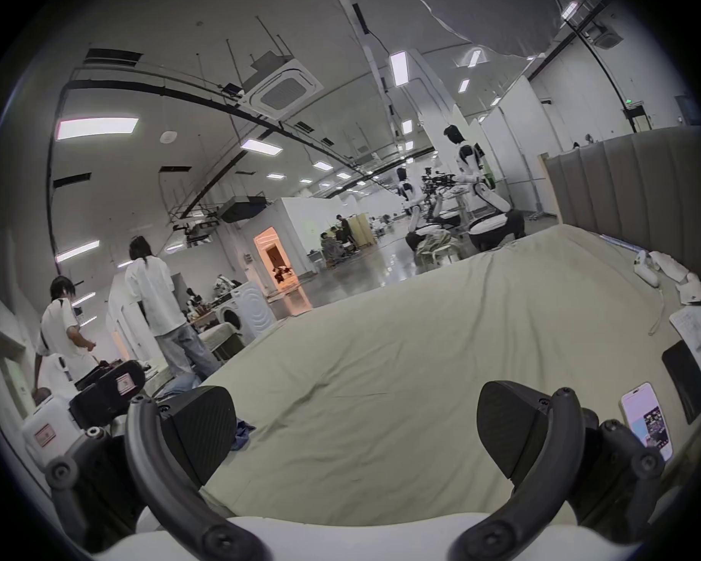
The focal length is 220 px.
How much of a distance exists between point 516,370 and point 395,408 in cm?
24.8

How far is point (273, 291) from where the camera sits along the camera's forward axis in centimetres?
842.2

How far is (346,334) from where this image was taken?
2.700 feet

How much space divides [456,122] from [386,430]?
4433 millimetres

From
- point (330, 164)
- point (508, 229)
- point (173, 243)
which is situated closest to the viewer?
point (508, 229)

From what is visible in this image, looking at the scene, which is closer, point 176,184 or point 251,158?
point 176,184

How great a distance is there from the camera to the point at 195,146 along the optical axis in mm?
4445

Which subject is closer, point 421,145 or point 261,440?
point 261,440

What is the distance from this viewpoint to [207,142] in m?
4.560

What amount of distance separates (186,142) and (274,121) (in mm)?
2734

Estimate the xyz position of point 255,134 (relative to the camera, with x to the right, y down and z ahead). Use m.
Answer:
(-2.740, -4.207, 4.963)

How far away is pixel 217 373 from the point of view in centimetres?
100.8

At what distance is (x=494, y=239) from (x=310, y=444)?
2565 millimetres

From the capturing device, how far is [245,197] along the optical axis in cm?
652.0

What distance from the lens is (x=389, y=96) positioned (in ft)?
17.478

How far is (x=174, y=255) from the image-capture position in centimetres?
587.4

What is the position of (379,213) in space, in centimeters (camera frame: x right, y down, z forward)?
(110.4, -254.3, 802.8)

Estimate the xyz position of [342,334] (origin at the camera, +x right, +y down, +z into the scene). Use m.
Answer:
(-0.033, 0.213, 0.842)

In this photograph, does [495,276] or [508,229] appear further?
[508,229]

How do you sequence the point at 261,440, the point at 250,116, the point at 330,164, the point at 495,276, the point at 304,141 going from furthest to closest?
the point at 330,164 > the point at 304,141 > the point at 250,116 > the point at 495,276 > the point at 261,440

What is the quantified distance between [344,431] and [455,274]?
0.778m

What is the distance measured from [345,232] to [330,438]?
7958 mm

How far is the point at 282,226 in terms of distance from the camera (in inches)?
298.88
